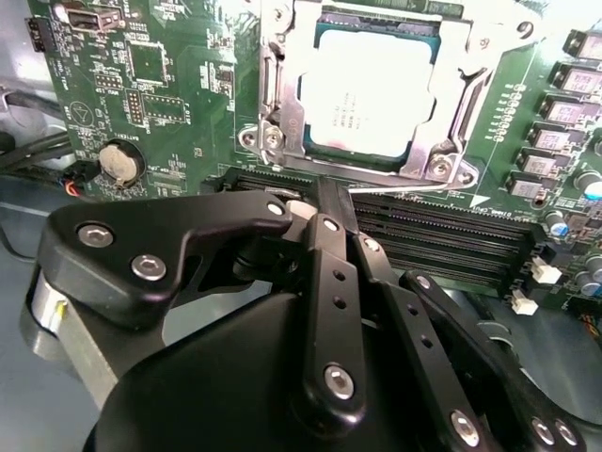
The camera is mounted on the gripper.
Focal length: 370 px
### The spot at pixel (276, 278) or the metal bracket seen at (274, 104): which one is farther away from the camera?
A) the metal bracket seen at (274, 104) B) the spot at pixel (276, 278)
A)

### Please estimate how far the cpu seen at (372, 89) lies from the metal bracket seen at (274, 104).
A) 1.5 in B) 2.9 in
A)

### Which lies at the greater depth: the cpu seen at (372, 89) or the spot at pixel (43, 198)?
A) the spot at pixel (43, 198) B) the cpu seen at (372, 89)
A)

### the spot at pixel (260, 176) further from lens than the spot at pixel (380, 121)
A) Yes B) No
A)

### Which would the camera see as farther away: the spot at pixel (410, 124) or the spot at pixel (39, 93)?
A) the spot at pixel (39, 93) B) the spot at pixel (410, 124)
A)

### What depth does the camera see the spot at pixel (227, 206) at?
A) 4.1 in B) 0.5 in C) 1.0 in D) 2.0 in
A)

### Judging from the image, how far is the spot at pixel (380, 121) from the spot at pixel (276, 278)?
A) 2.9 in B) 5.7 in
A)

